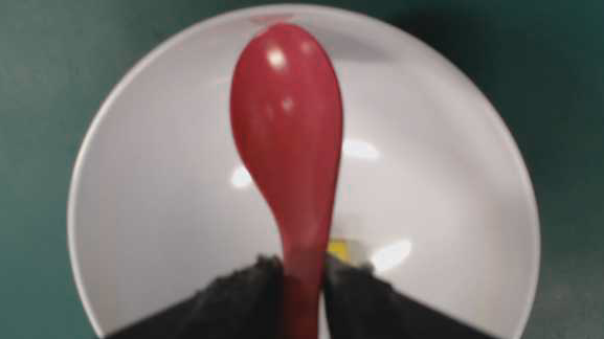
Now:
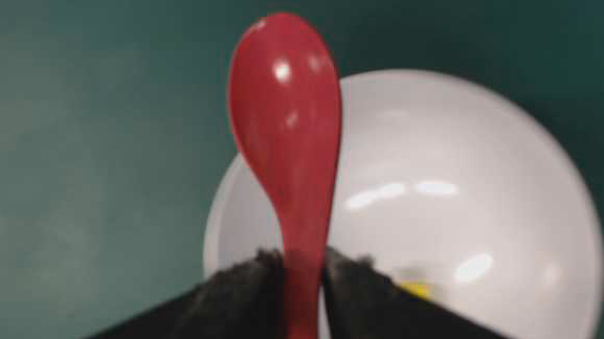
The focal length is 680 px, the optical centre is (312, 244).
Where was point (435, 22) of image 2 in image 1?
out of view
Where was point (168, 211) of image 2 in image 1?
[32, 158]
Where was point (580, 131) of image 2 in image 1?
[527, 38]
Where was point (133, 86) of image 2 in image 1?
out of view
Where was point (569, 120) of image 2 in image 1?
[515, 25]
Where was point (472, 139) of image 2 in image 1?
[389, 80]
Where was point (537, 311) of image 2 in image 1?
[469, 279]
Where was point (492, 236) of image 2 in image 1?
[419, 183]
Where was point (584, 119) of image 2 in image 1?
[533, 23]
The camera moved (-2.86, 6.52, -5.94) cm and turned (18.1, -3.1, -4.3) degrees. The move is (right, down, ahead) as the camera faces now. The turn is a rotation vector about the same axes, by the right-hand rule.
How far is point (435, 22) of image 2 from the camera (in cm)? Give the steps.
Same point in image 1: out of view, so can't triangulate
Depth ≈ 32.9 cm
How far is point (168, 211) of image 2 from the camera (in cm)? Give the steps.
Same point in image 1: (32, 158)
Lens distortion: small
Without the rotation = (32, 158) rotated by (-18.1, 3.1, 4.3) degrees = (72, 355)
Disparity in y = 355 − 211 = 144 px
Pixels from centre = 355 − 244 = 111 px
Depth = (focal length × move down − pixels from centre × move ahead) / disparity = (680 × 6.52 − 111 × (-5.94)) / 144 = (4433.6 − (-659.34)) / 144 = 5092.94 / 144 = 35.4 cm
